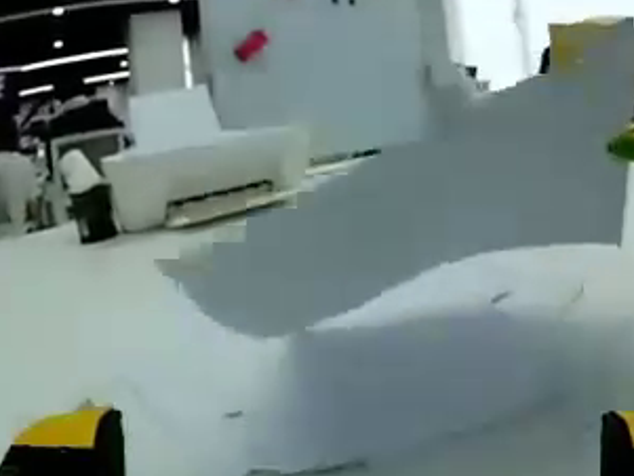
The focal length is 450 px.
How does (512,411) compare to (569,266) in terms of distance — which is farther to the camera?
(569,266)

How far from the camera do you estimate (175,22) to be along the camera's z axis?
4.581 metres

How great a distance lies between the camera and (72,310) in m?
0.468

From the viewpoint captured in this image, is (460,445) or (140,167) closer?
(460,445)

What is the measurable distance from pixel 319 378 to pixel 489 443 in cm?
13.1

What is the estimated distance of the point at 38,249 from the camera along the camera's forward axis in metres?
0.775

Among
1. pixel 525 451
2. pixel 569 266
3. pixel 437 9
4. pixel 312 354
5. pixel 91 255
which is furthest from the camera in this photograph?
pixel 437 9

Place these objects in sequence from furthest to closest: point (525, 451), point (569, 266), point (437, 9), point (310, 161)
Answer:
point (437, 9)
point (310, 161)
point (569, 266)
point (525, 451)

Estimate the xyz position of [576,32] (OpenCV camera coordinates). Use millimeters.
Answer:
(938, -745, 1295)

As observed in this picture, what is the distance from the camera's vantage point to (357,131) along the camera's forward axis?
1439 mm

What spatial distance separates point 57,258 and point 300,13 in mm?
994

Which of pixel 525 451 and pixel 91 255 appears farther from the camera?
pixel 91 255

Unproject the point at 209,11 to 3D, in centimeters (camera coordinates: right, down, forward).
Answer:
(-30.8, -61.6, 108.8)

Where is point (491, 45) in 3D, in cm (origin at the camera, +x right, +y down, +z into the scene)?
(110.7, -123.0, 249.4)

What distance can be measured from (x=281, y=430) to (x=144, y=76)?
5.045 meters

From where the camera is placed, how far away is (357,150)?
145.2cm

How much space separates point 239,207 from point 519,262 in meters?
0.541

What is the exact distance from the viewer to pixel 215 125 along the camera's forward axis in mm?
1096

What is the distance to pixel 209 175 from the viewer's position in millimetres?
859

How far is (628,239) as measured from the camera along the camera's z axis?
44.4 centimetres

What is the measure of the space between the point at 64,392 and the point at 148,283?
0.243 metres

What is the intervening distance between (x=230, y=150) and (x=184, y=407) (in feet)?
2.103

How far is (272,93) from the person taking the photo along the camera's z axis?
124.4 centimetres
